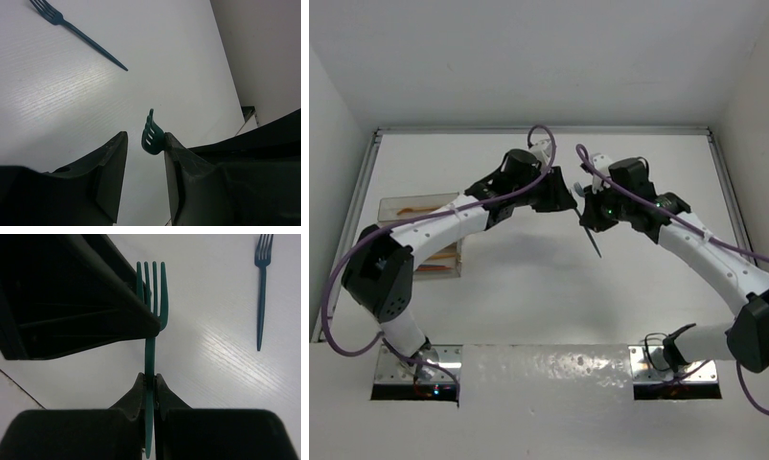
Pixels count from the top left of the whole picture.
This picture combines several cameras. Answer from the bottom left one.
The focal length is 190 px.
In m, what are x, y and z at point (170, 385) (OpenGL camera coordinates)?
(0.035, -0.064, -0.324)

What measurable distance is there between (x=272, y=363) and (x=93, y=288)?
0.989 ft

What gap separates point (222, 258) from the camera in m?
0.29

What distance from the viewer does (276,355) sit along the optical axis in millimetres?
285

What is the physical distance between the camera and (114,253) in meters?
0.12

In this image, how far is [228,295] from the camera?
0.969ft

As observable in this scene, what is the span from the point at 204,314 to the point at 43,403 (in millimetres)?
362

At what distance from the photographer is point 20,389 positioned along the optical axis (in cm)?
39.2

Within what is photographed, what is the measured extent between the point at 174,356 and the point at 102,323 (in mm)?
228

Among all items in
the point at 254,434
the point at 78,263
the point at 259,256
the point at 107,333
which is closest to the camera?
the point at 254,434

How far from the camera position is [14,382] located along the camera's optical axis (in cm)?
39.7

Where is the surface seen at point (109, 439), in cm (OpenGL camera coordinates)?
(-0.7, -1.6, -3.3)

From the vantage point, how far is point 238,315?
0.29 m

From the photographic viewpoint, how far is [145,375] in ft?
0.44

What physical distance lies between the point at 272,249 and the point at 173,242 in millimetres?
155

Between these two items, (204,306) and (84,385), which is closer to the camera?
(204,306)

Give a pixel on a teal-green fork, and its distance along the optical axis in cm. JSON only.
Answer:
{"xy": [151, 347], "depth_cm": 13.3}

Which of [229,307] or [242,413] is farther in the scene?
[229,307]
